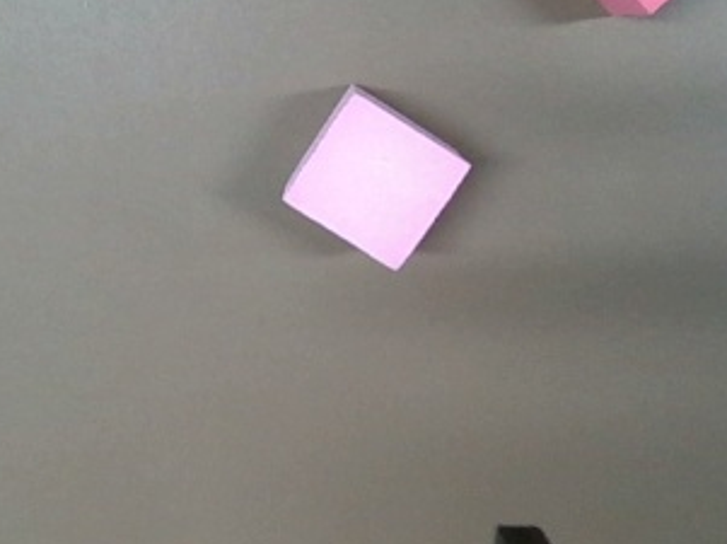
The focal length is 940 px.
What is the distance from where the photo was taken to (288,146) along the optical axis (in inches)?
19.06

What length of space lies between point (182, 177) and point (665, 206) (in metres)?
0.250

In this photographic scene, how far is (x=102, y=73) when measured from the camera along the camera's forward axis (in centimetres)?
47.4

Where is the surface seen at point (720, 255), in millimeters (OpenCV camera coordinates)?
(183, -10, 501)

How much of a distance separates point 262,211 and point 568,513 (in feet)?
0.782

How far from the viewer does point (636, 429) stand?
0.525 meters

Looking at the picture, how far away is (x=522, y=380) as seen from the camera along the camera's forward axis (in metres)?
0.517

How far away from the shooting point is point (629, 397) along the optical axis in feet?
1.707

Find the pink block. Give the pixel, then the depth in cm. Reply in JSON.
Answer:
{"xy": [375, 180], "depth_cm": 42.9}

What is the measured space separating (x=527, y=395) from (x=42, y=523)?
0.287 metres

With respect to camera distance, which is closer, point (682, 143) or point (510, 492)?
point (682, 143)

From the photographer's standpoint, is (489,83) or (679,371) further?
(679,371)

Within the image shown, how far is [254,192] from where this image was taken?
1.608 ft

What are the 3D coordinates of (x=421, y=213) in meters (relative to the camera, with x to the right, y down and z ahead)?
(0.026, -0.027, 0.433)

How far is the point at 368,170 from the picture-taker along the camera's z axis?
1.403ft

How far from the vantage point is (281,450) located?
527 millimetres

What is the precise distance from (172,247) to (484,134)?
0.174 metres
